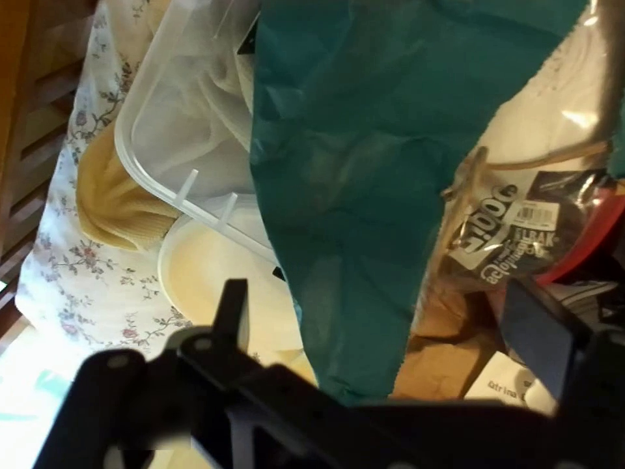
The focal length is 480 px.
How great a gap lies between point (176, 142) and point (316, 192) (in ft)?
0.882

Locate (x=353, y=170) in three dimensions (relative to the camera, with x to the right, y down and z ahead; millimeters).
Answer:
(24, -38, 288)

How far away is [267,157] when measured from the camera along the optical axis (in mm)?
294

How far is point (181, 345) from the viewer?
113 mm

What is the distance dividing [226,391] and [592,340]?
9.0cm

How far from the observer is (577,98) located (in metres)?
0.245

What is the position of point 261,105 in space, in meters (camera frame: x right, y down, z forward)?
(-0.030, -0.075, 0.277)

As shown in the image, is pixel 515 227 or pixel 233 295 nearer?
pixel 233 295

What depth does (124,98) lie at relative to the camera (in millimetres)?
538

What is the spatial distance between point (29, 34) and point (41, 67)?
6.15 inches

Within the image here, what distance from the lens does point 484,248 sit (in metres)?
0.305

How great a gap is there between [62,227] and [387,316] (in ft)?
1.844

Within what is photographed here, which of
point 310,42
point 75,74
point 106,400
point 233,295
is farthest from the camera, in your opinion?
point 75,74

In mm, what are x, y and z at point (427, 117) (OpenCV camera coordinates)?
(62, -63, 261)

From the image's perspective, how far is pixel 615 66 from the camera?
0.233 m

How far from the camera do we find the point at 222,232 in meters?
0.304

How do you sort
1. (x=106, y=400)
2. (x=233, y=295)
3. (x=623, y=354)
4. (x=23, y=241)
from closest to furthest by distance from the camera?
(x=106, y=400) → (x=623, y=354) → (x=233, y=295) → (x=23, y=241)

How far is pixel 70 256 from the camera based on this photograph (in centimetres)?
68.0

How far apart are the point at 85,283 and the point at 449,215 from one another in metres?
0.593

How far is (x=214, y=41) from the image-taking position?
43.5 cm

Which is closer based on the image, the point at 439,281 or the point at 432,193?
the point at 432,193

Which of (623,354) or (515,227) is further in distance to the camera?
(515,227)

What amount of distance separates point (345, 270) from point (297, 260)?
30 millimetres
